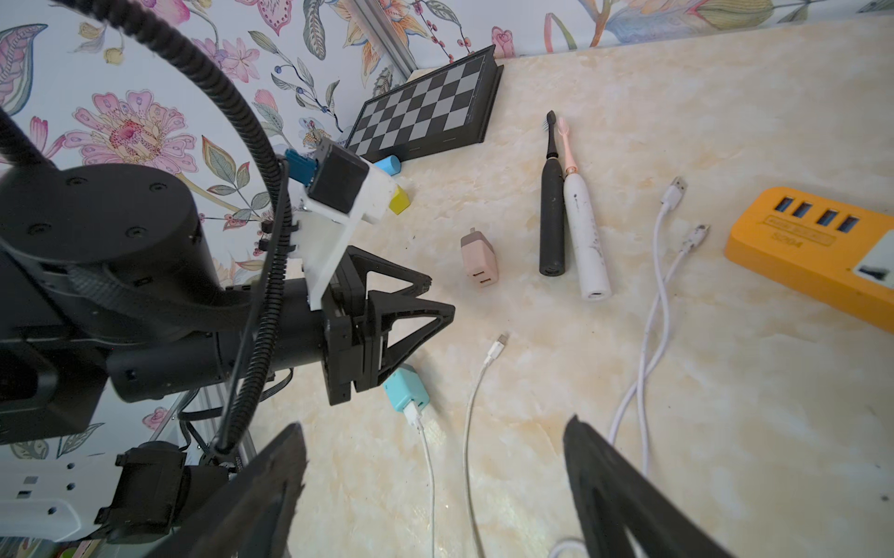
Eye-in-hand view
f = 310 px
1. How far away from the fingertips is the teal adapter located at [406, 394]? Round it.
I'd put it at 23 centimeters.
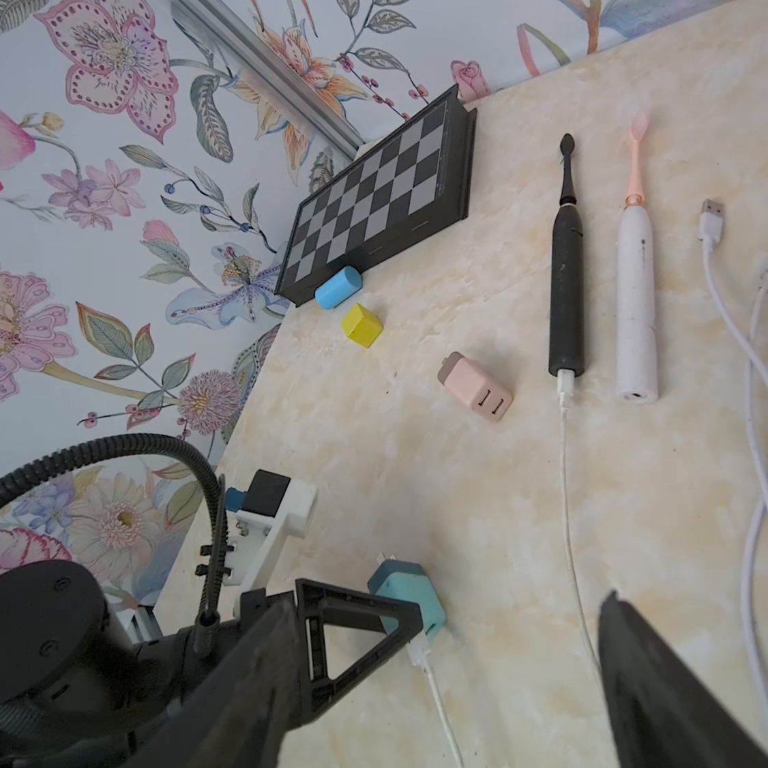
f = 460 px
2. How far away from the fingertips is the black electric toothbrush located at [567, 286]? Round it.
I'd put it at 28 centimeters.
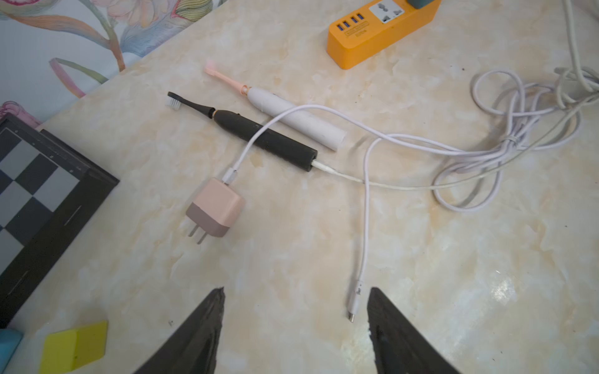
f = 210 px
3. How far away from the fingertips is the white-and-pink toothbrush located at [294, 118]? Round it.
I'd put it at 19 centimeters.
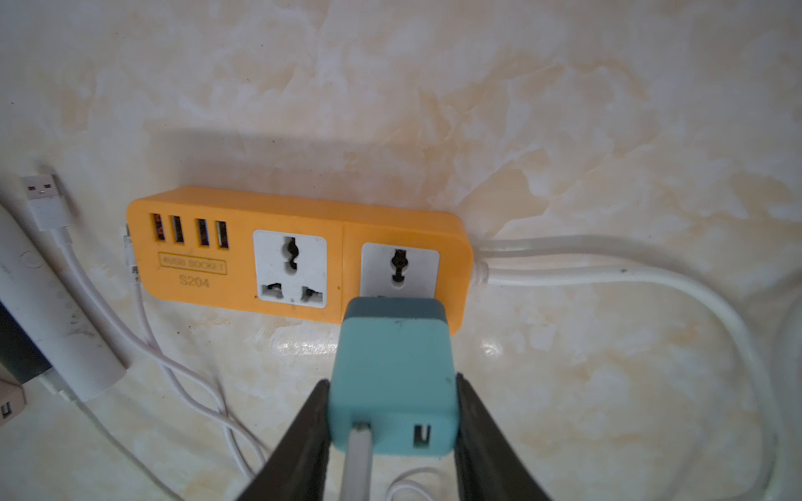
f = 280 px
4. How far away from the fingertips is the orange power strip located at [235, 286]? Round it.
I'd put it at 9 centimeters.
